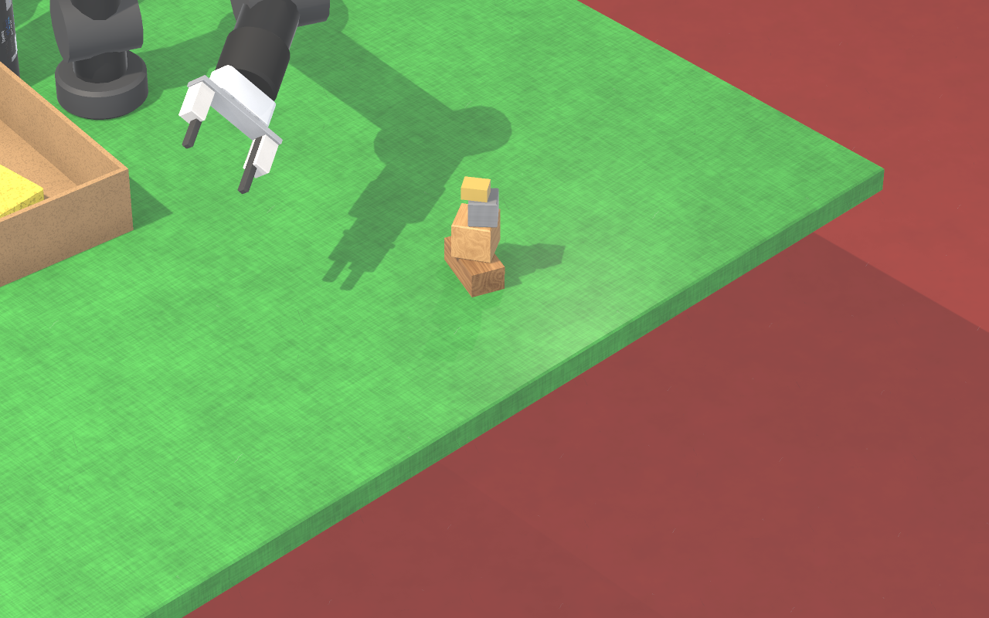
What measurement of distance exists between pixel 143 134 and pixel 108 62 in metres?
0.08

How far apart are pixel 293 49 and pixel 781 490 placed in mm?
1011

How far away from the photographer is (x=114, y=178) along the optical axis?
3147mm

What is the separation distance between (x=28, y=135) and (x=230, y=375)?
44.2 centimetres

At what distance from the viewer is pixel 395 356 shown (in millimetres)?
3039

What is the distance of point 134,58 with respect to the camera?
3.38m

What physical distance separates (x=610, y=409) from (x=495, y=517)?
265 millimetres

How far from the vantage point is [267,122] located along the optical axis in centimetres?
301.6

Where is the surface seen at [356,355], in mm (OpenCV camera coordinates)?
(-131, 45, 3040)

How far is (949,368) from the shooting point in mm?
4304

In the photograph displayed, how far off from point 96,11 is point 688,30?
183.0cm

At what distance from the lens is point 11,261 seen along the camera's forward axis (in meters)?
3.12

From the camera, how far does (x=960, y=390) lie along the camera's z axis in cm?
426.7

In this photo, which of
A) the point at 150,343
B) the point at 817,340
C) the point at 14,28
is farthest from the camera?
the point at 817,340

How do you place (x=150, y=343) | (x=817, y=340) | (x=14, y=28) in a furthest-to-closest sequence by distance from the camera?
(x=817, y=340)
(x=14, y=28)
(x=150, y=343)

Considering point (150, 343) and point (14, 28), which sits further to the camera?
point (14, 28)

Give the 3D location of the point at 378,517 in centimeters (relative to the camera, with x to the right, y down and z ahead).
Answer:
(-14.8, 26.6, 405.9)

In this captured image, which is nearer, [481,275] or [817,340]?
[481,275]

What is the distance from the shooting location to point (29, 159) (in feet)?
10.79

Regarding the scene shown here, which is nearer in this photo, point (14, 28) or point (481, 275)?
point (481, 275)

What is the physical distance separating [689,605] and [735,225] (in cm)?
85.2

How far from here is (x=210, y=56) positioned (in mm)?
3451

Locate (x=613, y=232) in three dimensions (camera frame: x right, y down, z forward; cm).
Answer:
(11.9, -7.7, 319.9)
